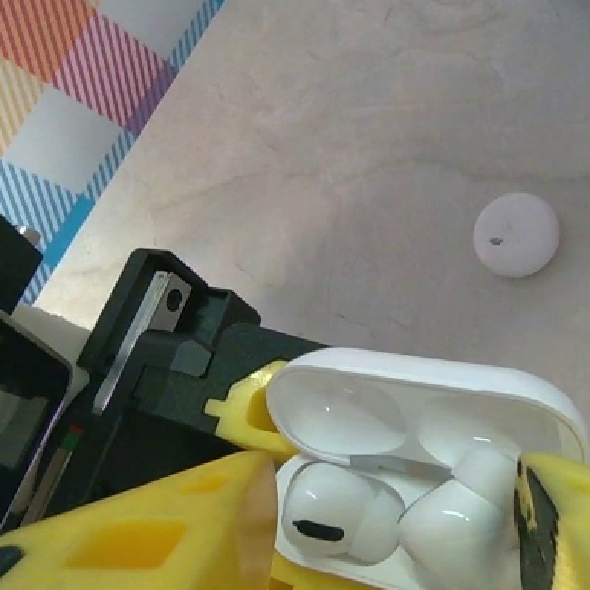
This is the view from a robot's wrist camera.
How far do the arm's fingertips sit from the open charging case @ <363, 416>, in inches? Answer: 0.7
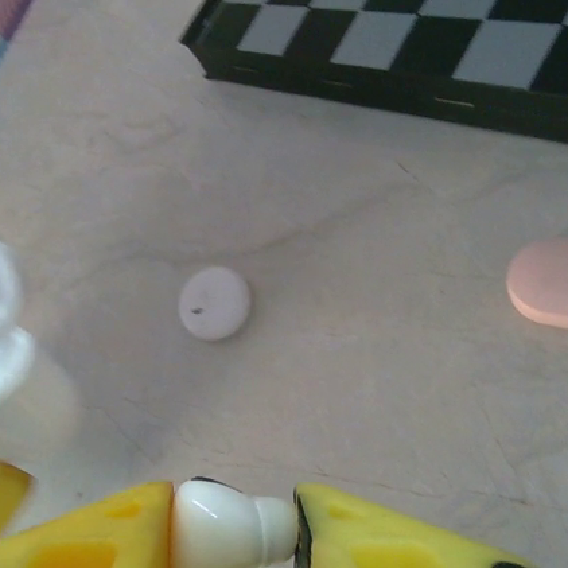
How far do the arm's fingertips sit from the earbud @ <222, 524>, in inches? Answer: 0.5
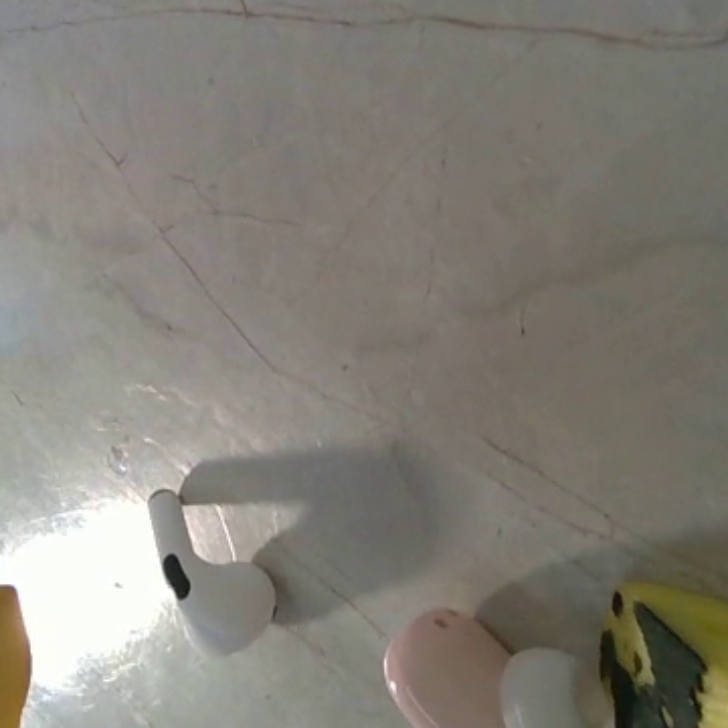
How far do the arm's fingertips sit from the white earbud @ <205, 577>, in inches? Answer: 1.6
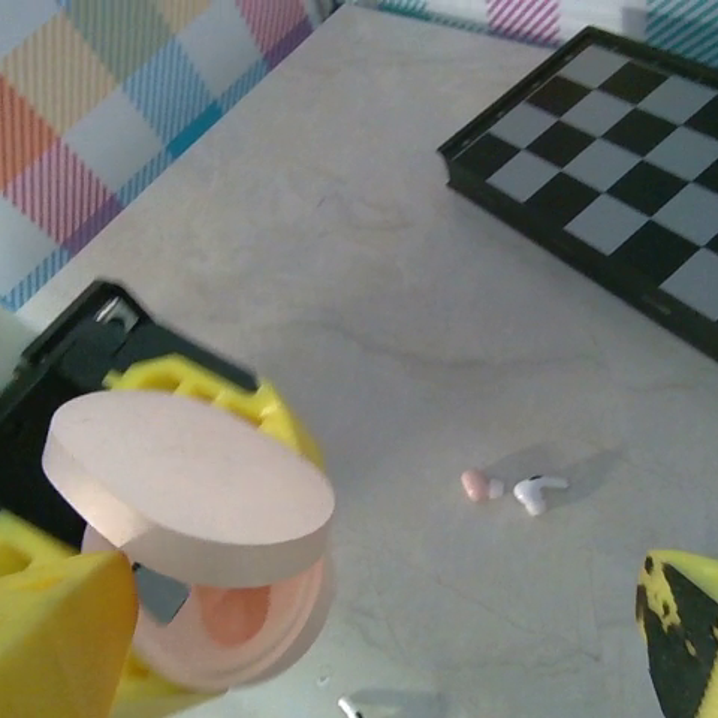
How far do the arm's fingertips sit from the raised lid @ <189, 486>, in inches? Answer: 1.5
